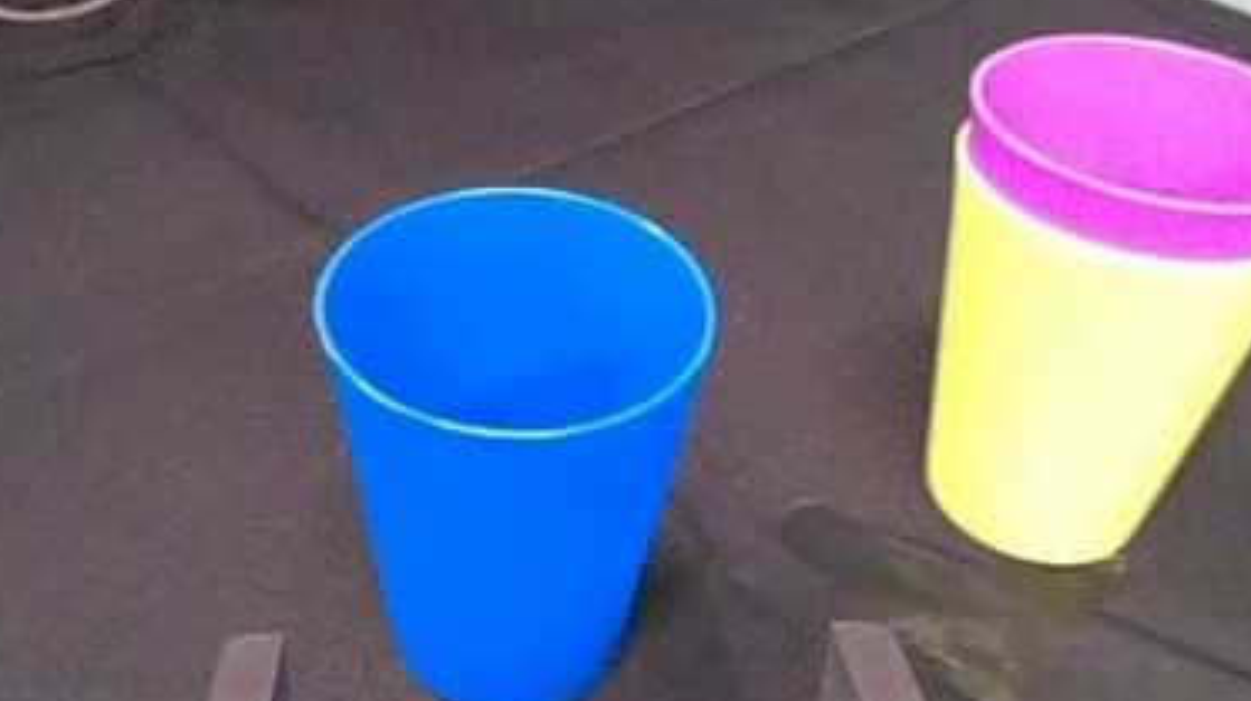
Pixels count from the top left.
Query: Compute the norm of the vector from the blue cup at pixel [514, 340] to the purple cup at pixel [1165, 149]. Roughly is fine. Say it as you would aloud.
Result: five inches
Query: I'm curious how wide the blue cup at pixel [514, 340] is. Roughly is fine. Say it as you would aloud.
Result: two inches
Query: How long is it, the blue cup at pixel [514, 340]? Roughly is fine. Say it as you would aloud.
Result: four inches
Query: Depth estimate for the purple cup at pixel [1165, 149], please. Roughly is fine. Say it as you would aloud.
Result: ten inches
